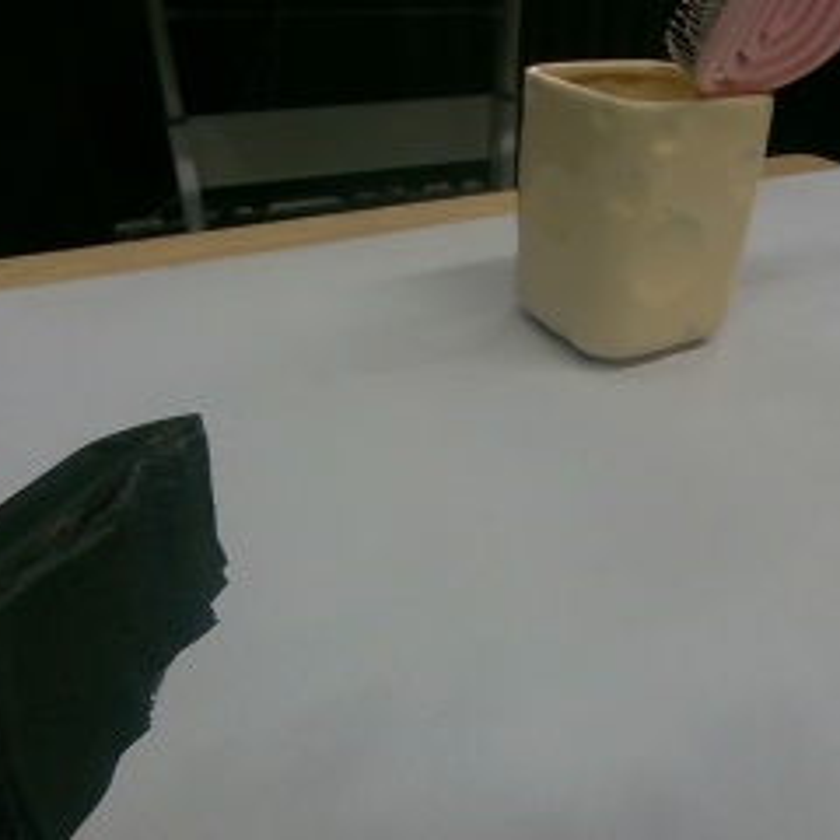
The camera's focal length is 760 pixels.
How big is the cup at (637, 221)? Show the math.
Actual span ≈ 13.7 cm
Edge pixels: (626, 357), (651, 64)
Apparent span = √((651 − 626)² + (357 − 64)²) = 294 px
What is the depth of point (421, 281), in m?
0.402
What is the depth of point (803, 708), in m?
0.197
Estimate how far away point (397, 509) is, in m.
0.254
